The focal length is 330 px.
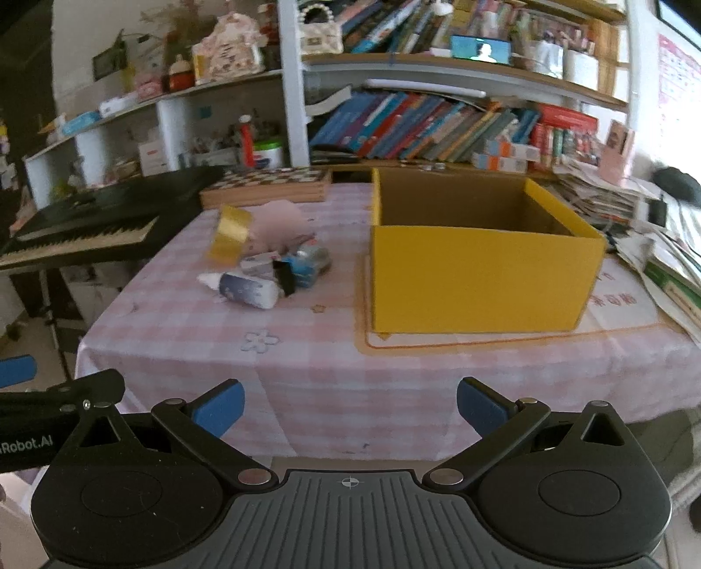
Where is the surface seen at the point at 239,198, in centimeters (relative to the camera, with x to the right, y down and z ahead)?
(-24.4, -22.6, 65.6)

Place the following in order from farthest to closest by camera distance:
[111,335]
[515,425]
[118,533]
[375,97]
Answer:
[375,97], [111,335], [515,425], [118,533]

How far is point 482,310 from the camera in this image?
30.4 cm

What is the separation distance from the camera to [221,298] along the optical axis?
39.2 centimetres

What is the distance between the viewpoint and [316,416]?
344 millimetres

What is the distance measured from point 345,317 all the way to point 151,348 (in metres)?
0.226

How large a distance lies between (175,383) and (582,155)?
105.0 centimetres

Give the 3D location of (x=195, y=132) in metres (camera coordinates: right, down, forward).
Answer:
(-0.530, -0.577, 0.905)

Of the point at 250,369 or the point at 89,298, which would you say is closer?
the point at 250,369

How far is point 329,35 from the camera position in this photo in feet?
1.862

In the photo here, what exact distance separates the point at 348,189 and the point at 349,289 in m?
0.405

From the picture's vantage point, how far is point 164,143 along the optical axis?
76.4cm

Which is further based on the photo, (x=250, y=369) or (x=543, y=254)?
(x=250, y=369)

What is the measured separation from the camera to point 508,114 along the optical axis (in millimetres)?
708

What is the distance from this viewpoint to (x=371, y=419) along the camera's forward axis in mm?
341

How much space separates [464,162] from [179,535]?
0.932m

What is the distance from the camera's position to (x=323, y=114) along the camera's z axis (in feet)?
2.491
